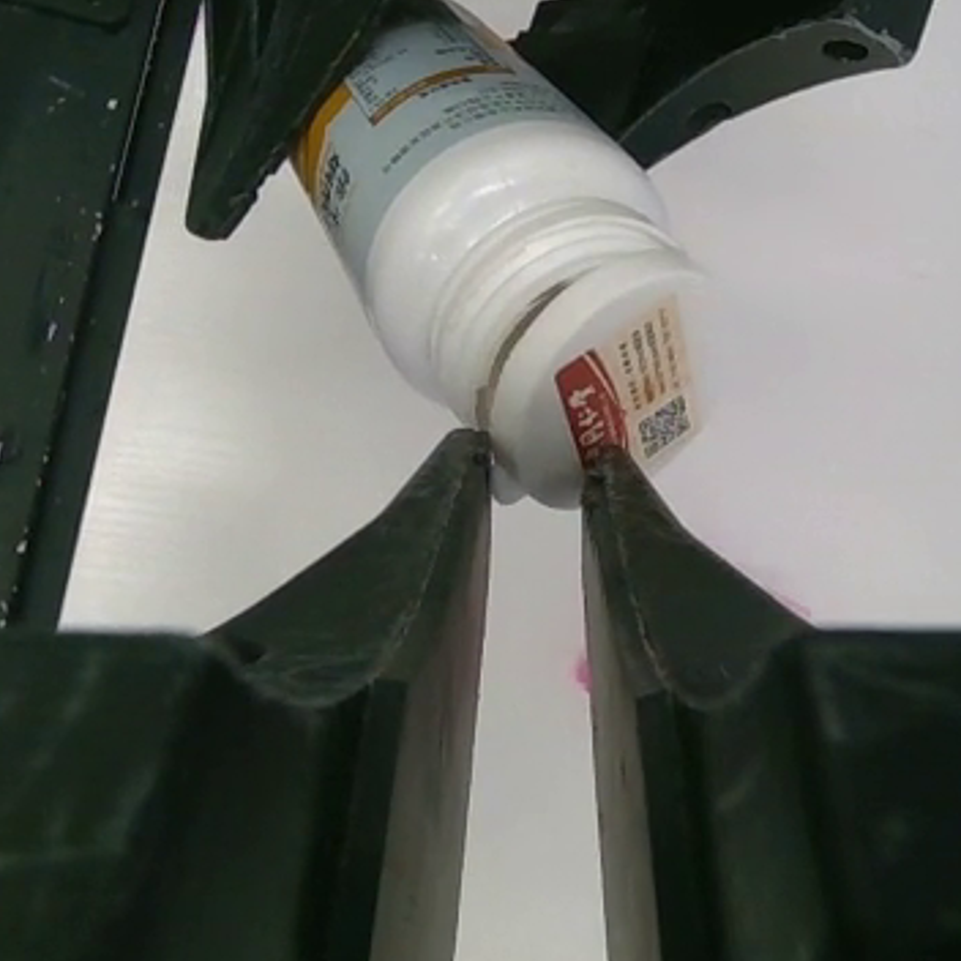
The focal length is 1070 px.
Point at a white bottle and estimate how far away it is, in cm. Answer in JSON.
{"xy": [522, 271], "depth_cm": 14.4}
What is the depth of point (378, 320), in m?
0.161
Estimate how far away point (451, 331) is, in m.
0.146
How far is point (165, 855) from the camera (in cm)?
4.0
